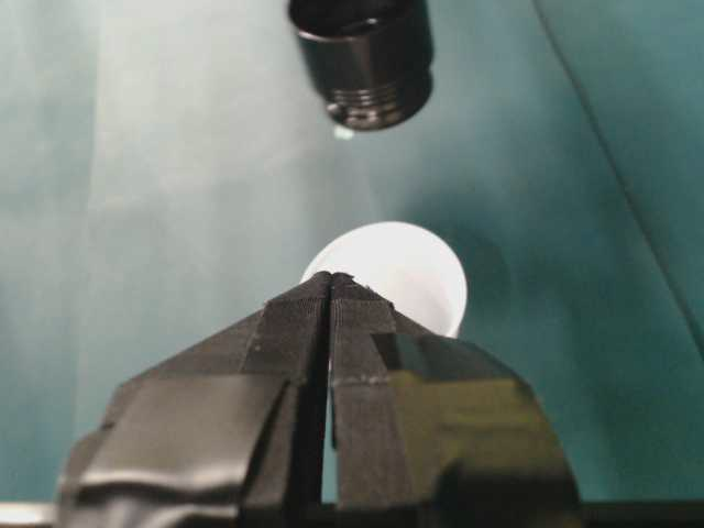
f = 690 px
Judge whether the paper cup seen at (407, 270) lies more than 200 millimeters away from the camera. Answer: yes
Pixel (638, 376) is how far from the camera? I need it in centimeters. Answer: Maybe 34.1 centimeters.
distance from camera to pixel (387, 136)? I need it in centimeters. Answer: I'd estimate 45.4 centimeters.
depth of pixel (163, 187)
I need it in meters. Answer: Depth: 0.474 meters.
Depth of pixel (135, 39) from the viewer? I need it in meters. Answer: Its depth is about 0.565 meters.
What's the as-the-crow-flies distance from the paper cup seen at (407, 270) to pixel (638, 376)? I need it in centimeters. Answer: Best guess: 12.7 centimeters.
